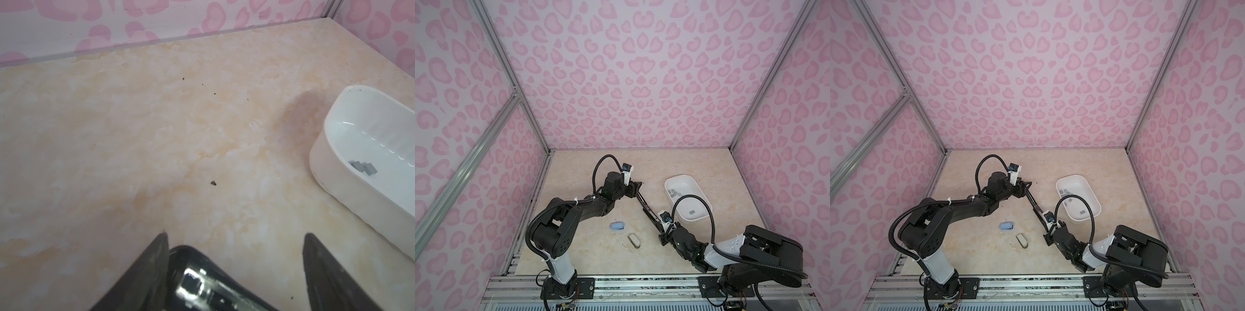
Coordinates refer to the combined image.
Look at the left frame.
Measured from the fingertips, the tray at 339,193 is 187 millimetres away.
